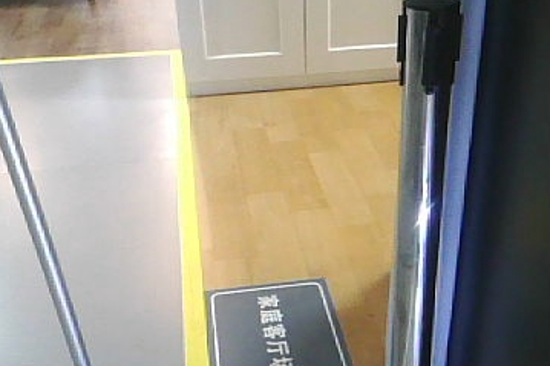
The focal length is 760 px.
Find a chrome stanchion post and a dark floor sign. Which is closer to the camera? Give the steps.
Chrome stanchion post: at (429, 23), depth: about 85.3 cm
Dark floor sign: at (276, 337), depth: about 172.7 cm
Comparison: 85.3 < 172.7
Answer: chrome stanchion post
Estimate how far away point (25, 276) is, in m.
1.968
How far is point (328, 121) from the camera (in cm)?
277.7
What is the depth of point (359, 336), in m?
1.735
